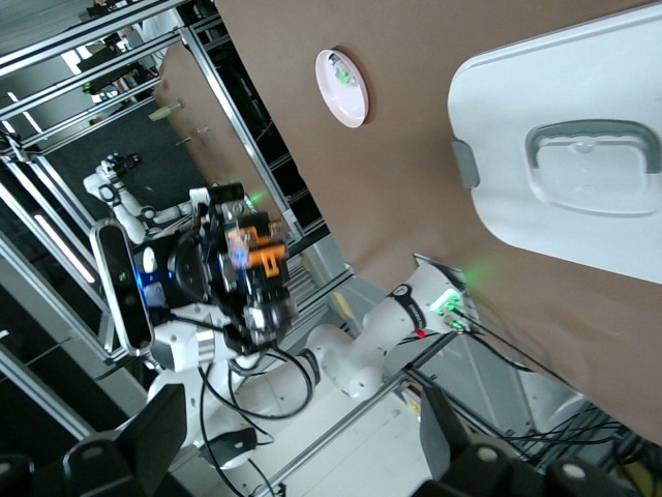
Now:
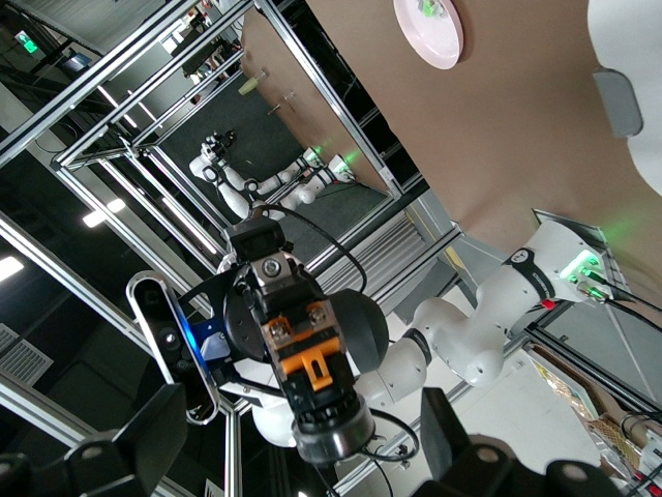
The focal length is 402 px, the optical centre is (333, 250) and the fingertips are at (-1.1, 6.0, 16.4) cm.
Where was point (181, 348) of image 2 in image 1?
[131, 286]
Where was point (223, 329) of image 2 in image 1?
[164, 279]
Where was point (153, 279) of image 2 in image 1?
[116, 226]
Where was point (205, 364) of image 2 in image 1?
[147, 307]
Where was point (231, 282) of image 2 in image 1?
[176, 242]
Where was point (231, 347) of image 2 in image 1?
[169, 295]
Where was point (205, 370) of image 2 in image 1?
[147, 310]
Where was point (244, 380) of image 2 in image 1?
[180, 318]
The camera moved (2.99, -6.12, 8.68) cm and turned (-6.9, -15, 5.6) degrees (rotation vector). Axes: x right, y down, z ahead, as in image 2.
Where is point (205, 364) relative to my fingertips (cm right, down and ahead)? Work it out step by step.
Match in image 1: (147, 307)
Lens distortion: small
Corrected for the turn = (147, 307) rotated by (6.9, 15, -5.6) degrees = (268, 267)
Shift in y = 267 − 364 = -97 px
Pixels from centre = 267 − 250 = 17 px
Depth = (focal length × move down − pixels from centre × move ahead) / shift = (402 × (-6.12) − 17 × 8.68) / (-97) = (-2460.24 − 147.56) / (-97) = -2607.8 / (-97) = 26.9 cm
Right of the camera ≈ -8.7 cm
Down from the camera ≈ 7.7 cm
From the fingertips = (right, down, depth) − fingertips = (-8.7, 7.7, 26.9) − (-1.1, 6.0, 16.4) = (-7.6, 1.7, 10.5) cm
Between the fingers? no
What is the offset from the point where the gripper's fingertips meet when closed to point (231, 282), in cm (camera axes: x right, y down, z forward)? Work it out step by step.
Match in image 1: (176, 242)
Lens distortion: small
Corrected for the turn = (176, 242) rotated by (6.9, 15, -5.6) degrees = (285, 205)
Shift in y = 205 − 282 = -77 px
Pixels from centre = 205 − 250 = -45 px
Depth = (focal length × move down − pixels from centre × move ahead) / shift = (402 × (-6.12) − (-45) × 8.68) / (-77) = (-2460.24 − (-390.6)) / (-77) = -2069.64 / (-77) = 26.9 cm
Right of the camera = (x − centre x) × depth / focal length = (231 − 333) × 26.9 / 402 = -6.8 cm
Down from the camera = (y − centre y) × depth / focal length = (282 − 250) × 26.9 / 402 = 2.1 cm
From the fingertips = (right, down, depth) − fingertips = (-6.8, 2.1, 26.9) − (-1.1, 6.0, 16.4) = (-5.7, -3.9, 10.5) cm
Between the fingers? no
